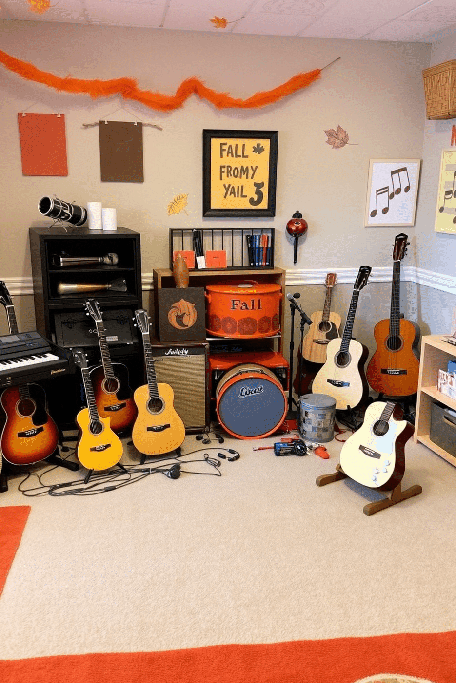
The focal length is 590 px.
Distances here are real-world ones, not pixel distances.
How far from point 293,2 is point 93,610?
2942mm

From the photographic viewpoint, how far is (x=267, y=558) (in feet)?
8.04

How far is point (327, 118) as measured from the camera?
12.5 feet

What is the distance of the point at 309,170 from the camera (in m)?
3.88

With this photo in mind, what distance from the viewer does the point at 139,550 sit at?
8.21 ft

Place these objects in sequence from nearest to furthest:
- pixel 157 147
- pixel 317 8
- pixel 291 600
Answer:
pixel 291 600, pixel 317 8, pixel 157 147

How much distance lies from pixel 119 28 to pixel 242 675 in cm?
331

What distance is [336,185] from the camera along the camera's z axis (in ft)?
12.9

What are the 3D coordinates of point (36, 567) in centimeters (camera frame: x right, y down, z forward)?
(-77, 91, 238)

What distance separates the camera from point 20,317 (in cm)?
366

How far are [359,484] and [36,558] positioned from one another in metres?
1.60

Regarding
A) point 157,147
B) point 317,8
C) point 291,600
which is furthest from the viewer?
point 157,147

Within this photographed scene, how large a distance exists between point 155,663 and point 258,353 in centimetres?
217

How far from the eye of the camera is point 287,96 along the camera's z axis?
373 centimetres

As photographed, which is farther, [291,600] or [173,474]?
[173,474]

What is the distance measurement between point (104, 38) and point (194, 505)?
8.69ft

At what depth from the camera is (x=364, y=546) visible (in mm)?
2538

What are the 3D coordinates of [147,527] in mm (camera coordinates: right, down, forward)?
(-366, 840, 2677)

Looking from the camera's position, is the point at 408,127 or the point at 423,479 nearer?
the point at 423,479

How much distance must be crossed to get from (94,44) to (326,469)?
2.74m

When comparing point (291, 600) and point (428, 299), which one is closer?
point (291, 600)

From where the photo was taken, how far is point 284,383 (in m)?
3.72

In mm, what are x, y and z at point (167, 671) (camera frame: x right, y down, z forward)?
(-193, 1044, 1877)
